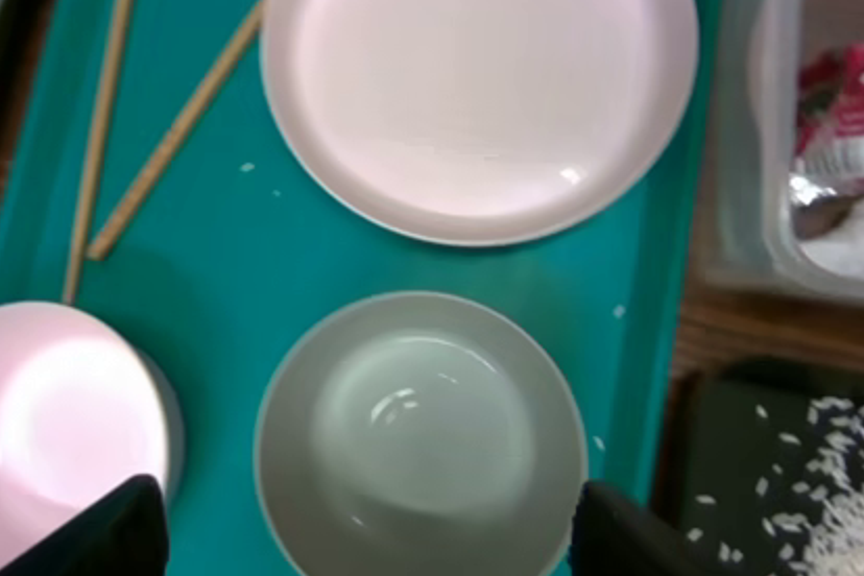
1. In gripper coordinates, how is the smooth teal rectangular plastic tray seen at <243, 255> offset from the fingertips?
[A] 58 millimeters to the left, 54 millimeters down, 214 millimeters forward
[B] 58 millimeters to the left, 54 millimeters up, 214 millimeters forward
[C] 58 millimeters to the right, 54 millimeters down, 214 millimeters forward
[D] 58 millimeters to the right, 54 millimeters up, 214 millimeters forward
A
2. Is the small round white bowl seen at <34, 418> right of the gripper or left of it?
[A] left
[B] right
A
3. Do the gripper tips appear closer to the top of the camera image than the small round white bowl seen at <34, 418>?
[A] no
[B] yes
A
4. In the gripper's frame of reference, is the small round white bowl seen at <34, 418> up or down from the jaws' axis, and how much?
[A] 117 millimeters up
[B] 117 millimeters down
B
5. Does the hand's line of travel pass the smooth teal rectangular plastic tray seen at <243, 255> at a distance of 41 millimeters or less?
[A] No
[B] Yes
A
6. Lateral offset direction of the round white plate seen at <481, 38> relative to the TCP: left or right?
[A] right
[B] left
A
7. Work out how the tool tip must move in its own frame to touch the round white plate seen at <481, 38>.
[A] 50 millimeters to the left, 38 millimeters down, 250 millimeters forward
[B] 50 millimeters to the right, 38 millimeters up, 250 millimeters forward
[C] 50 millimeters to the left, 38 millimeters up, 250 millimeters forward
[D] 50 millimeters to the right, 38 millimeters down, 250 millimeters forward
B
